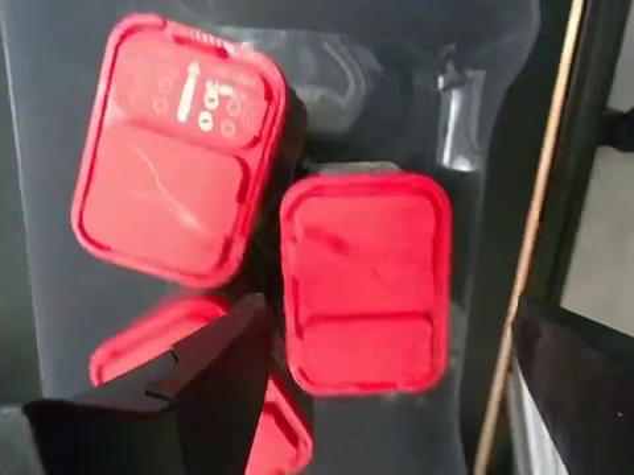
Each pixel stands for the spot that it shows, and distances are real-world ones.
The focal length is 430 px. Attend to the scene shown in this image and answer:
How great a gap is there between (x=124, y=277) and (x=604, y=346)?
209mm

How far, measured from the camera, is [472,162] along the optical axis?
0.200 meters

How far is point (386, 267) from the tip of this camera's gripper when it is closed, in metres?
0.018

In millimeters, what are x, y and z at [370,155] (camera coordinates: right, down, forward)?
(25, -39, 201)

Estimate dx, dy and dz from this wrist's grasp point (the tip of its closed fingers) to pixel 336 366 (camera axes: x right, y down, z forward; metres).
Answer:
(-0.013, 0.018, 0.020)

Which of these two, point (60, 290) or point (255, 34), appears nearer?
point (255, 34)

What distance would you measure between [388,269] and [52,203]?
0.570 ft

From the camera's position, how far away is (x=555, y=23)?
0.603 feet

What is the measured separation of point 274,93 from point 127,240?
2.33 inches

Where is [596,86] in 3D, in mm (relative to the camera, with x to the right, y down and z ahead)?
(130, -71, 188)

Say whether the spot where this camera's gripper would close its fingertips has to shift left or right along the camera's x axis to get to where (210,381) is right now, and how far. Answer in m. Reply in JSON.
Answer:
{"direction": "left", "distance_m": 0.036}

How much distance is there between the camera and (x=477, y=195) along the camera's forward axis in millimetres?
203

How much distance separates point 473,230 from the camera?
208 millimetres

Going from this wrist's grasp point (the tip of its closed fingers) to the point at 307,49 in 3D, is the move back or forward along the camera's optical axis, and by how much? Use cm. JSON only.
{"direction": "forward", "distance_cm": 8.3}

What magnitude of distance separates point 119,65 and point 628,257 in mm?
1110

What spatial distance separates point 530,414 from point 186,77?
0.679 feet

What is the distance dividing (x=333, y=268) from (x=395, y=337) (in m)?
0.028

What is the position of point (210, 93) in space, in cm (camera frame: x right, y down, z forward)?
(-2.8, -3.9, 11.8)

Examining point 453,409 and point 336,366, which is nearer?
point 336,366

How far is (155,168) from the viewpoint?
12.4 centimetres

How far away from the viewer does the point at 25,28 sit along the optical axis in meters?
0.194

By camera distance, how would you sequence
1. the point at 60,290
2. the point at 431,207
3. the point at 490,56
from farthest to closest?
the point at 60,290, the point at 490,56, the point at 431,207

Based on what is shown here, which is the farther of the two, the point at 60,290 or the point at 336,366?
the point at 60,290

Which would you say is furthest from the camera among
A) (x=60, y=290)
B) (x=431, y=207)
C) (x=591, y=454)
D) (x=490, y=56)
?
(x=60, y=290)

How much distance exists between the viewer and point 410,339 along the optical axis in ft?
0.412

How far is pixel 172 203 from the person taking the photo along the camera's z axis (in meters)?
0.125

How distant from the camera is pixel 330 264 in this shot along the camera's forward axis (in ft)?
0.399
